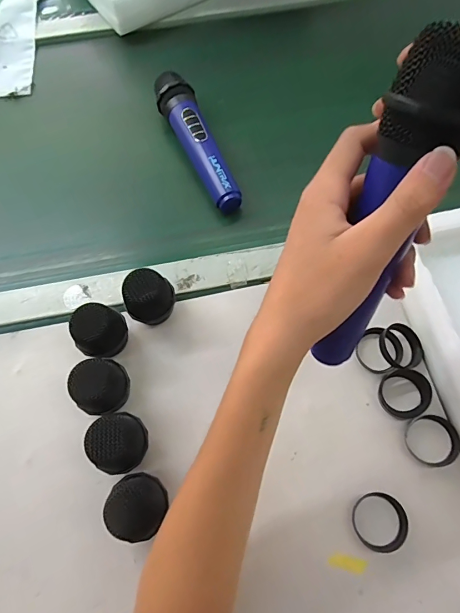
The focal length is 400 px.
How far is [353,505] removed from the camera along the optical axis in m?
0.342

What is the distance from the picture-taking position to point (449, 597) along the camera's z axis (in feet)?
1.037

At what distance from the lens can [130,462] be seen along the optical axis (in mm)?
324

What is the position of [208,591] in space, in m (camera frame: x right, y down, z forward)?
(-0.013, 0.171, 0.239)

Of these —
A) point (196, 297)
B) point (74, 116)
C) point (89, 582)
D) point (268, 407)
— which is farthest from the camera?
point (74, 116)

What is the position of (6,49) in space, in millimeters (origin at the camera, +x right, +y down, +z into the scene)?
(-325, -374, 578)

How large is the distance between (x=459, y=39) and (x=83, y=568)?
43.1 centimetres

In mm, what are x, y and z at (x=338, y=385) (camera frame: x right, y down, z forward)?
(103, 75, 380)

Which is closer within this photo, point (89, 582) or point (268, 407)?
point (268, 407)

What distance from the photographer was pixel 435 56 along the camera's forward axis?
0.174m

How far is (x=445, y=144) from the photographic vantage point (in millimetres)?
185

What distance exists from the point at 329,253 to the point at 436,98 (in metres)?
0.083

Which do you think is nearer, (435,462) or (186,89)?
(435,462)

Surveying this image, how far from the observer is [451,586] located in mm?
319

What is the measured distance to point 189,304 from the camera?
41.2 centimetres

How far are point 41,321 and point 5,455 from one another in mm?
130

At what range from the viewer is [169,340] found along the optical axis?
0.400 m

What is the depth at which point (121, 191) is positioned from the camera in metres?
0.517

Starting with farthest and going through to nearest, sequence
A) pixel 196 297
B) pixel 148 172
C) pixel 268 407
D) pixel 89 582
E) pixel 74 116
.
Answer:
pixel 74 116 > pixel 148 172 > pixel 196 297 > pixel 89 582 > pixel 268 407

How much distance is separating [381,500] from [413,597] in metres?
0.071

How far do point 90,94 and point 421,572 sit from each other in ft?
2.299

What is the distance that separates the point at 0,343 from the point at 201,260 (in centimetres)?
22.1

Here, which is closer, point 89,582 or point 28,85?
point 89,582
